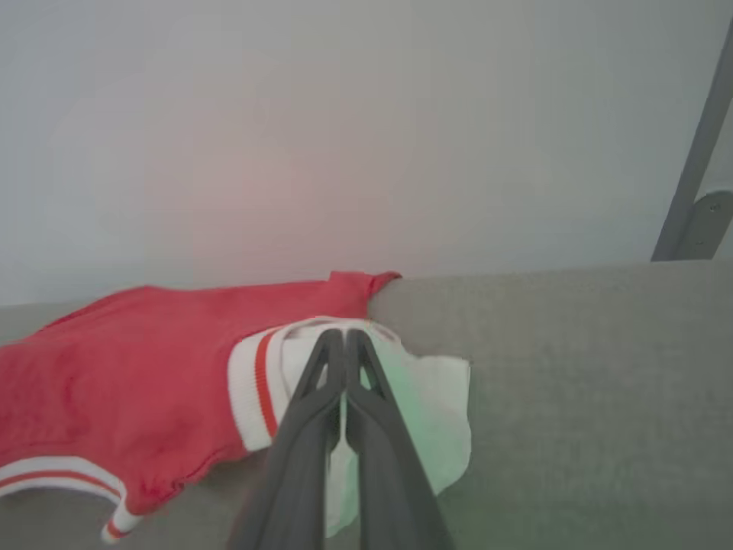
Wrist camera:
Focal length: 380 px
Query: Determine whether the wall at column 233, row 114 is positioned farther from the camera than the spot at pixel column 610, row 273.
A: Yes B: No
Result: A
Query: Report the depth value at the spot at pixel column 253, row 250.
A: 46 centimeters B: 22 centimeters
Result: A
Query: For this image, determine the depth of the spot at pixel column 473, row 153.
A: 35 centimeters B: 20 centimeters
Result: A
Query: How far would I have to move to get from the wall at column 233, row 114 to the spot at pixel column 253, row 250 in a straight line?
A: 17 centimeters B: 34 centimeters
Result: A
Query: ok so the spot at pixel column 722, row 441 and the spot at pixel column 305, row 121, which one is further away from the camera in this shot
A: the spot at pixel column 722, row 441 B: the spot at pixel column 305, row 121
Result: B
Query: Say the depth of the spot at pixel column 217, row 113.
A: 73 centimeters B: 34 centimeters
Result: B
